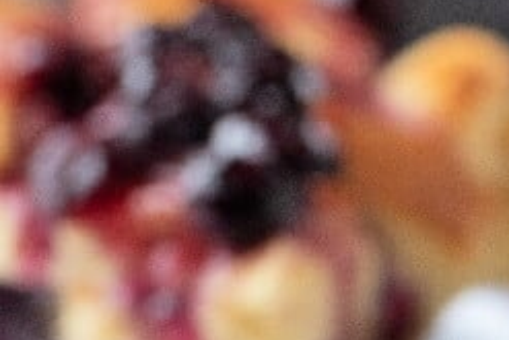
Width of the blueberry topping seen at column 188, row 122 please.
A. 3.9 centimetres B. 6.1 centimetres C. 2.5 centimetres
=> A.
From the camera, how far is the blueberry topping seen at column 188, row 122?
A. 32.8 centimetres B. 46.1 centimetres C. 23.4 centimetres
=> B.
